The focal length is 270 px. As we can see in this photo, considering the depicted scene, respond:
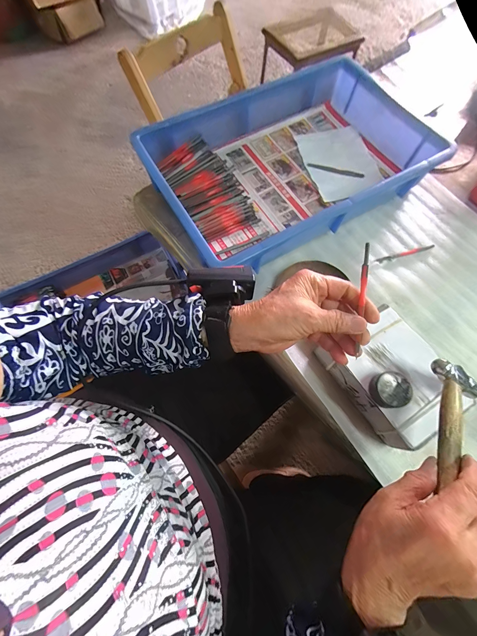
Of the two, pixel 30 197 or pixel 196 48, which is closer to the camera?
pixel 196 48

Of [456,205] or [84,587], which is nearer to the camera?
[84,587]

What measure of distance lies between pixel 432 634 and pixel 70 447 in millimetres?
1088

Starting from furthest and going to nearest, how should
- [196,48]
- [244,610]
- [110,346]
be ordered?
[196,48], [244,610], [110,346]

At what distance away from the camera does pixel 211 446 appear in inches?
16.24

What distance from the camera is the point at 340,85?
1.711 feet

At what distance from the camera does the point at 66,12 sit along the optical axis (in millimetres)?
1163

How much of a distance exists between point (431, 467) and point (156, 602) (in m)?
0.237

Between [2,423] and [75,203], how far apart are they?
1.286 metres

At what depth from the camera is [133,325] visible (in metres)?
0.266

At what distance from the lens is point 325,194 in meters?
0.467

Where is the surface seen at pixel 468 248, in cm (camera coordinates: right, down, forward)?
(37.5, -11.3, 44.4)

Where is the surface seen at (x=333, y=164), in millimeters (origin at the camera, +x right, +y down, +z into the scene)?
(173, -279, 495)

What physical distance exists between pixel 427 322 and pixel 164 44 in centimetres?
81.4

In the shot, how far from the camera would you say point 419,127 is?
44.6 centimetres

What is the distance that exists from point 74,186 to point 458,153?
136.7cm

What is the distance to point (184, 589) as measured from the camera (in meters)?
0.205

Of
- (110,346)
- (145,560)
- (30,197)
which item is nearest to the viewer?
(145,560)

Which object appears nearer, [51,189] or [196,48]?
[196,48]

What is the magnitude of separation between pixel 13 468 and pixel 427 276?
20.51 inches

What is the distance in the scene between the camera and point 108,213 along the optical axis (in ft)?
3.747

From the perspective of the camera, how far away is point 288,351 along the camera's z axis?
359mm

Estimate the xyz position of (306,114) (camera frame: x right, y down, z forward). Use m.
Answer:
(0.134, -0.403, 0.540)
